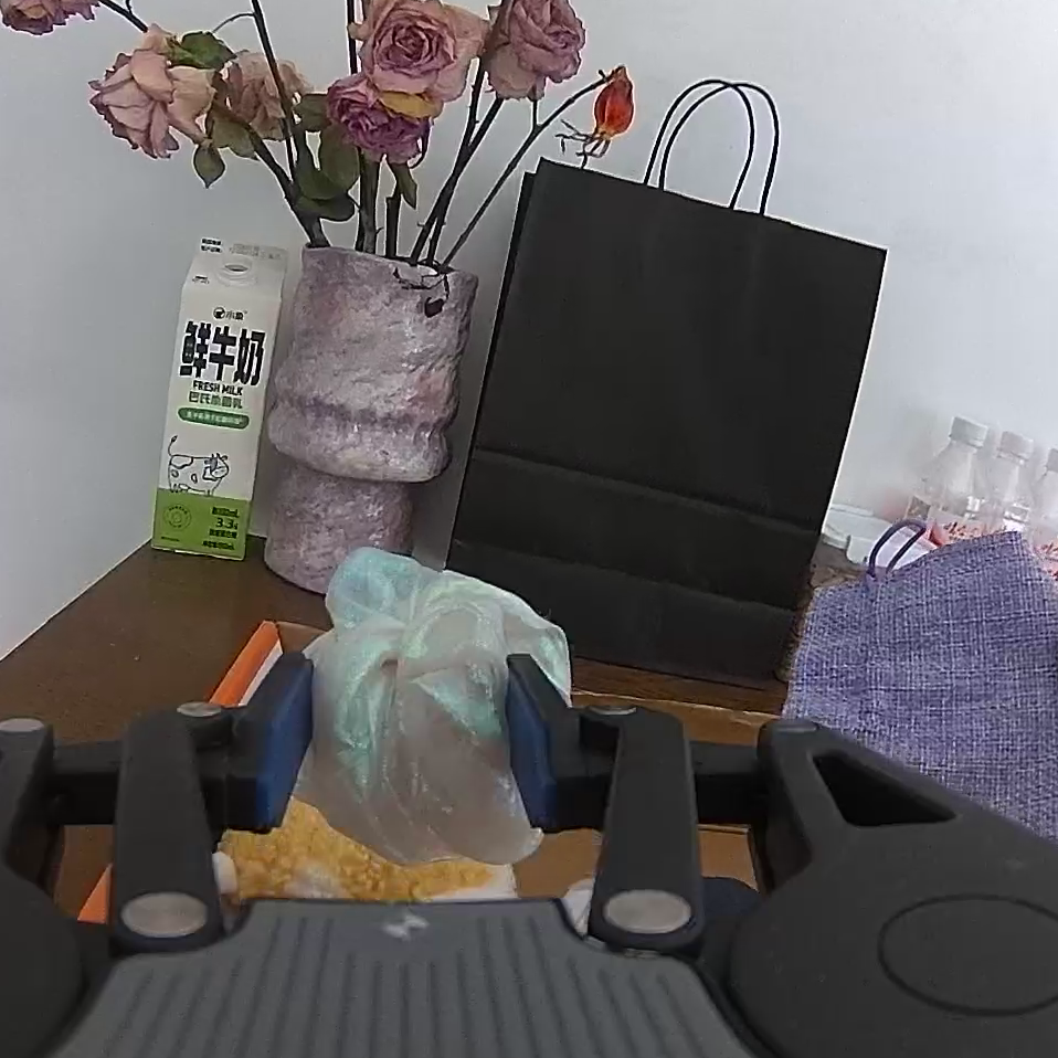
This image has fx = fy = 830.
Ignore everything else; how wide is the white-and-green milk carton? In cm, please. 7.2
Tell me how long the white-and-green milk carton is, end to end. In cm, please. 23.5
Quick one: depth of the yellow fuzzy plush toy? In cm, please. 25.2
Estimate how far the brown wooden table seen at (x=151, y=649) lies from the yellow fuzzy plush toy seen at (x=306, y=854) in the physical scene. In cm, please. 25.0
